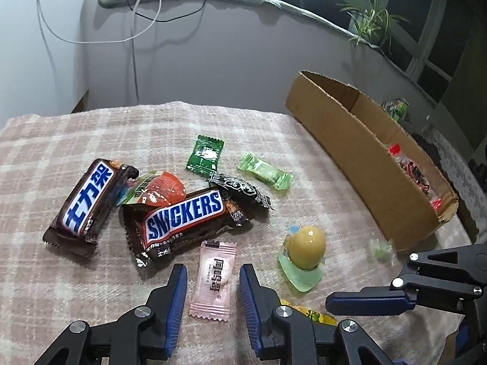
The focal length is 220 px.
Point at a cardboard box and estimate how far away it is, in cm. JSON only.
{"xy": [353, 128], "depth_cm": 17.6}
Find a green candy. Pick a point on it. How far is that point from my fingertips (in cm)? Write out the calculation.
Where the fingertips would meet: at (213, 271), depth ≈ 13.1 cm
Green candy: at (202, 162), depth ≈ 17.1 cm
Ahead = object depth − fingertip depth = 17.1 − 13.1 = 4.0 cm
Right of the fingertips ≈ -0.9 cm
Down from the fingertips ≈ -7.5 cm
Distance = √(ahead² + right² + down²) = √(4.0² + (-0.9)² + (-7.5)²) = 8.5 cm
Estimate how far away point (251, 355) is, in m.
0.099
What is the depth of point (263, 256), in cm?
13.9
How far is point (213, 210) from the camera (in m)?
0.133
